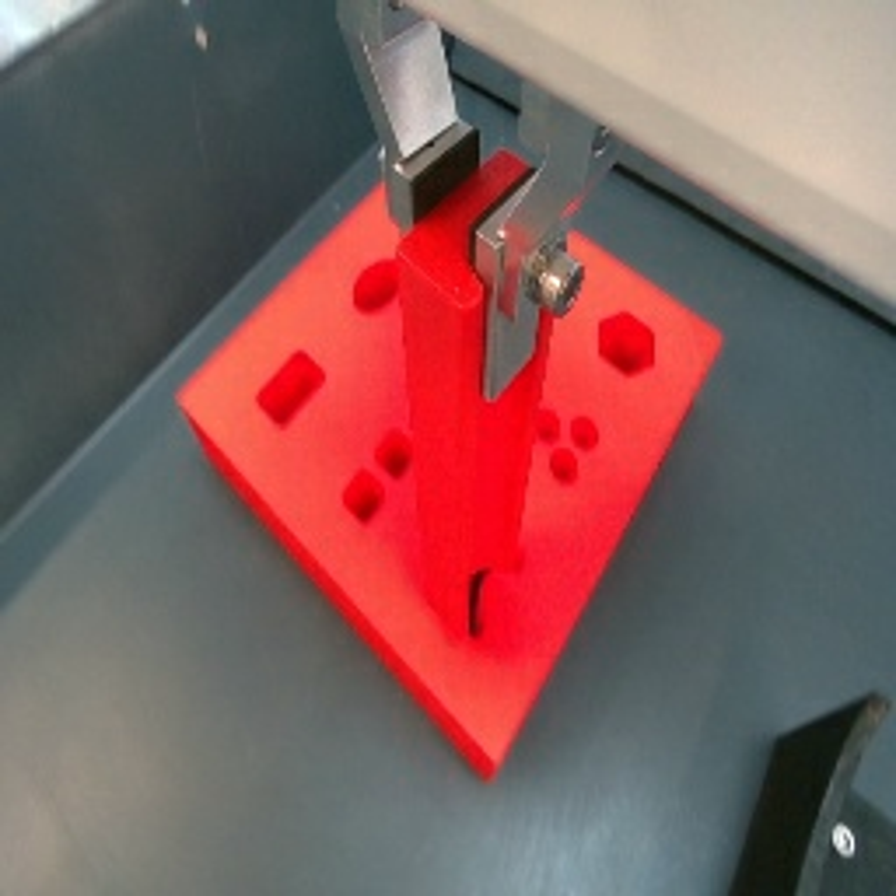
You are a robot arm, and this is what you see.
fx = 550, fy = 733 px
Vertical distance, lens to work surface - 30 cm
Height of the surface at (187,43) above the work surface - 11 cm
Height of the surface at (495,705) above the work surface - 5 cm
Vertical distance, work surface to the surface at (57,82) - 13 cm
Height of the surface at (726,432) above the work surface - 0 cm
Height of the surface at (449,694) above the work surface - 5 cm
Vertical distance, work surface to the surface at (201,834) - 0 cm
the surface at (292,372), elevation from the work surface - 4 cm
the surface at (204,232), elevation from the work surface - 4 cm
